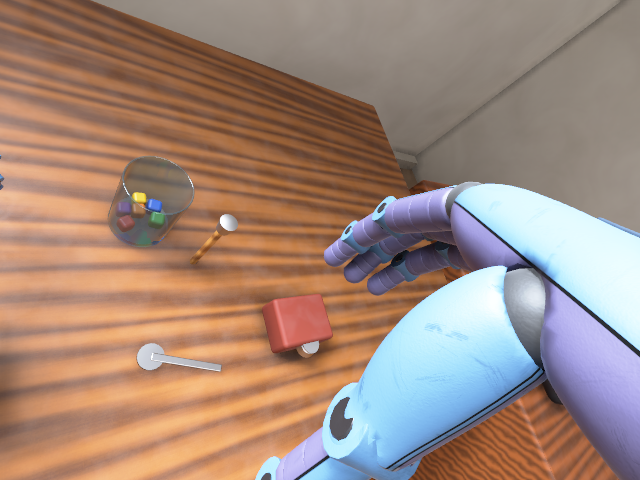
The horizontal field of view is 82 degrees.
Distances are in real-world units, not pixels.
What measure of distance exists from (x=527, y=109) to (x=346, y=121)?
1769mm

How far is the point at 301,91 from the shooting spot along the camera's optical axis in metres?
1.09

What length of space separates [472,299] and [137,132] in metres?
0.74

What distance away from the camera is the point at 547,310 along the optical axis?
73 mm

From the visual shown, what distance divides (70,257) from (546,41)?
8.530 feet

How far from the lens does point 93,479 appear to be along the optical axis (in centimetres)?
44.0

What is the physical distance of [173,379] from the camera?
1.775 feet

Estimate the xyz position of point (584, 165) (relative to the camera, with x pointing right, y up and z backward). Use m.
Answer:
(1.532, 0.431, -2.113)

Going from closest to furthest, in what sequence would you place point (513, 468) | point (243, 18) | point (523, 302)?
point (523, 302) → point (513, 468) → point (243, 18)

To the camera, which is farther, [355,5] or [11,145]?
[355,5]

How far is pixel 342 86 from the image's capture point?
6.521 feet

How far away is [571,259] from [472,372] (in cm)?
3.1

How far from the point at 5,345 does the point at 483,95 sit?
272.6 centimetres

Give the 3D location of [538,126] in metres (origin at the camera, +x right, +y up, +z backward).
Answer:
(1.374, 0.714, -2.295)

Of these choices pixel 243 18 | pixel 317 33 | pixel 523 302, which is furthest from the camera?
pixel 317 33

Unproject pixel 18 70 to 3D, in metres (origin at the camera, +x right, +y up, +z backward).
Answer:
(-0.496, 0.279, -0.601)

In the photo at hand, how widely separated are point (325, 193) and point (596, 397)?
0.90 meters

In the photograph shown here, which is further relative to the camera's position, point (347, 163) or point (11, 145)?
point (347, 163)

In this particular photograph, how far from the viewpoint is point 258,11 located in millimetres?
1457

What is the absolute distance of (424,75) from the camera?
209.5 cm

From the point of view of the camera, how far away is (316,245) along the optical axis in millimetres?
846

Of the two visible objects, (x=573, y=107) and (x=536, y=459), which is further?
(x=573, y=107)

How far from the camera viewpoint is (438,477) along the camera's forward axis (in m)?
1.24
